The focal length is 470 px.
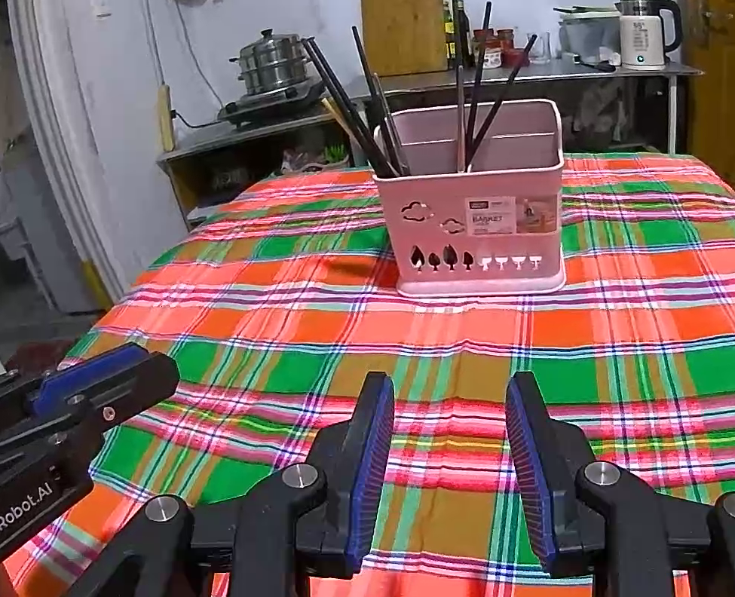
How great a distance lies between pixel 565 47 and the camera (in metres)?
1.46

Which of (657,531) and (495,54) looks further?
(495,54)

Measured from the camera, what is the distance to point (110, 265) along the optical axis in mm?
1406

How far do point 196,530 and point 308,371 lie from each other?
0.28 m

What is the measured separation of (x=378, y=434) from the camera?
102 mm

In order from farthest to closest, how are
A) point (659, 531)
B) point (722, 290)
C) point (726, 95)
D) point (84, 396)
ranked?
point (726, 95) → point (722, 290) → point (84, 396) → point (659, 531)

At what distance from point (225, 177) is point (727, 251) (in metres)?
1.66

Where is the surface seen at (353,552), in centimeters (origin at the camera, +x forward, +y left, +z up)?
(6.9, 0.4, -4.2)

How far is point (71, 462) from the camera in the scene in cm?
10.7

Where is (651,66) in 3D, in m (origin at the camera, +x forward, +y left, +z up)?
(1.096, -0.849, 0.715)

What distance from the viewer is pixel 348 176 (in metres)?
0.74

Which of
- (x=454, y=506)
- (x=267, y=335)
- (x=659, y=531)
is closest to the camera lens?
(x=659, y=531)

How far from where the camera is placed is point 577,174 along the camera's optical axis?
573mm

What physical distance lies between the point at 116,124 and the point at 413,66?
1096 millimetres

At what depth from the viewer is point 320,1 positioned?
5.150 ft

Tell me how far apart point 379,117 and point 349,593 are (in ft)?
1.15

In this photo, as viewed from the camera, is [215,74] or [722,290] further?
[215,74]

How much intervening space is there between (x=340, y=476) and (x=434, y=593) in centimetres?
15.7

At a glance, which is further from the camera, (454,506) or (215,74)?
(215,74)

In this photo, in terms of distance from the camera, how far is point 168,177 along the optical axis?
1.57 metres

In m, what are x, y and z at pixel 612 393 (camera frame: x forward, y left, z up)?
(0.260, -0.153, -0.063)

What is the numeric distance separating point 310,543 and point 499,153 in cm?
35.0

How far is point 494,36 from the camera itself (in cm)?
150.3
